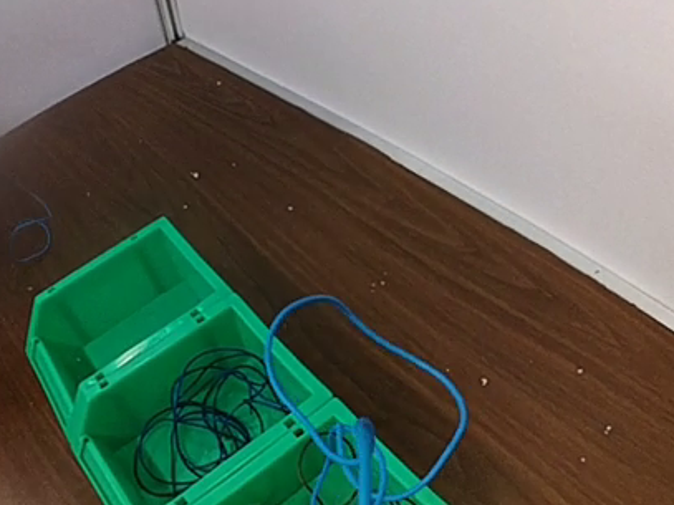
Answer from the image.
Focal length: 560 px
Input: Estimate depth: the spot at x=593, y=115. [mm]
Output: 446 millimeters.
Input: Estimate depth: the spot at x=436, y=197. [mm]
Output: 602 millimeters.
Input: Estimate depth: the spot at x=260, y=219. [mm]
Output: 600 millimeters.
Input: Estimate depth: the spot at x=169, y=424. [mm]
Output: 440 millimeters.
Input: Estimate depth: the spot at x=631, y=297. [mm]
Output: 492 millimeters.
